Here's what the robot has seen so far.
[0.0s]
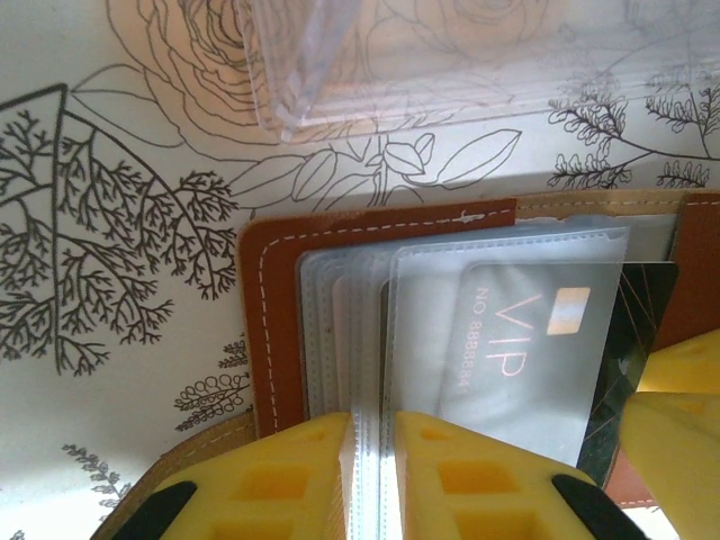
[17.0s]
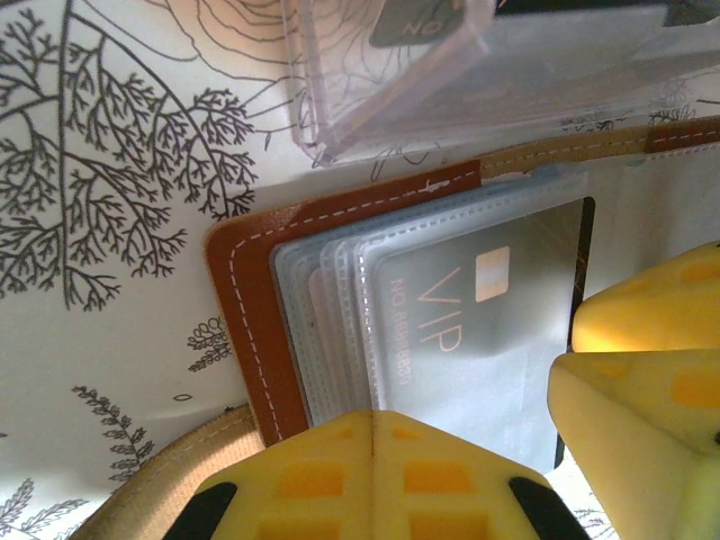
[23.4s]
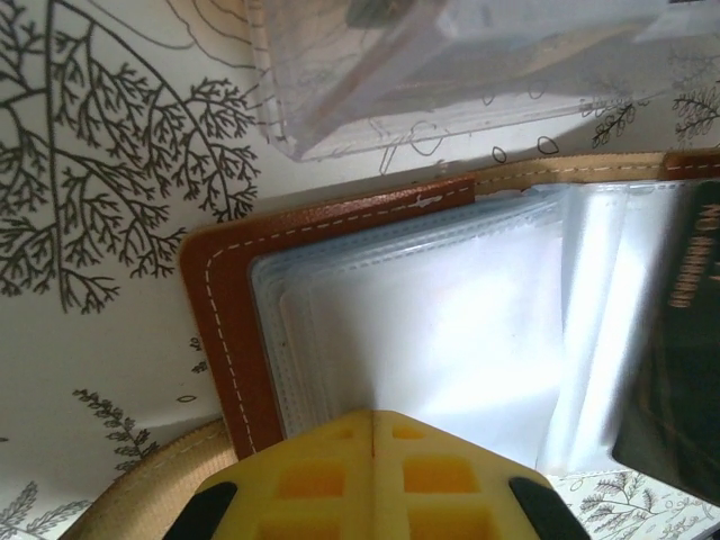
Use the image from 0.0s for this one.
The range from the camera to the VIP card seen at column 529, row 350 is 95 mm.
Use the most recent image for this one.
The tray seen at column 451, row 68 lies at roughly 79 mm from the camera.
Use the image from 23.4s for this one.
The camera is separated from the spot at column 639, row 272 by 102 mm.
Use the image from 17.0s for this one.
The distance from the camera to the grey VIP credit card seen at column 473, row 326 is 94 mm.
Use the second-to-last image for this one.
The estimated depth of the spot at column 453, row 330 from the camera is 92 mm.
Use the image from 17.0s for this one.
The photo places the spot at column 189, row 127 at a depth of 70 mm.
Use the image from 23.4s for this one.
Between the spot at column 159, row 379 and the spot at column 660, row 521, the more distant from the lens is the spot at column 660, row 521.
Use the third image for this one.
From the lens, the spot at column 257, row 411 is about 88 mm away.
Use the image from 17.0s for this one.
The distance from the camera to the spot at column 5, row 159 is 62 mm.
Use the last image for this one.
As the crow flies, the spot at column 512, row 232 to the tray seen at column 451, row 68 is 33 mm.
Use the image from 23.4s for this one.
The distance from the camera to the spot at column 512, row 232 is 86 mm.
